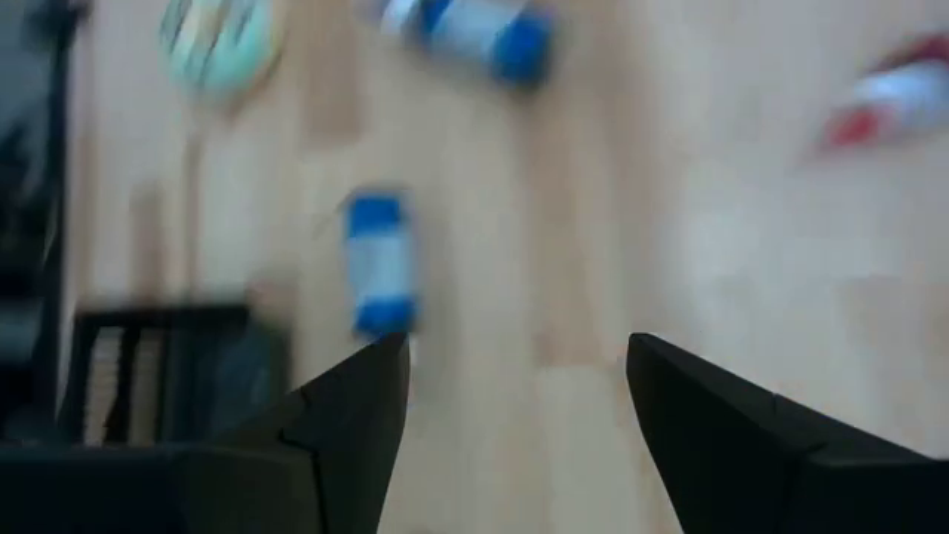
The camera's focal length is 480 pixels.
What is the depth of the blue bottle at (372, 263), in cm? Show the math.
Physical size ≈ 3.7 cm
Edges: (347, 266), (414, 260)
Apparent size = √((414 - 347)² + (266 - 260)²) = 67 px
Distance from the camera = focal length · physical size / apparent size = 480 · 3.7 / 67 = 26.5 cm
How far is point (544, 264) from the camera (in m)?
0.25
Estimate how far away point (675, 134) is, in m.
0.25
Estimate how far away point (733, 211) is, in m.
0.23
